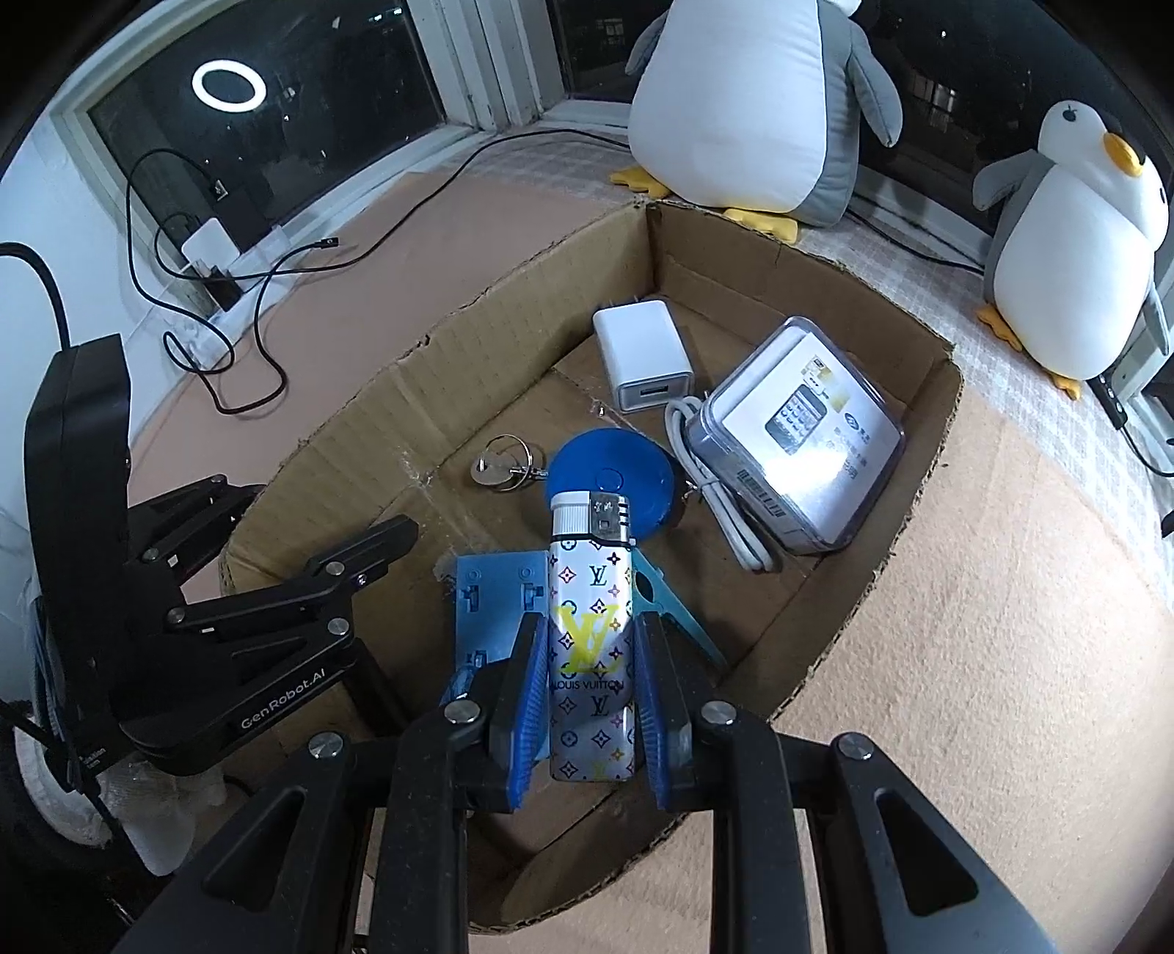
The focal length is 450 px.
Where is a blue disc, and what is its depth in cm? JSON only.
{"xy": [609, 459], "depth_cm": 17.8}
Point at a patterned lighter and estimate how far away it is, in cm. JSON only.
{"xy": [588, 568], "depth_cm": 11.6}
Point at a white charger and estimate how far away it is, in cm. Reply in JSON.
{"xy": [646, 359], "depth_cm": 18.1}
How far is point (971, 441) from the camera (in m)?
0.177
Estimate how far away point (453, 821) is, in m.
0.052
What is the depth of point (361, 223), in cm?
34.9
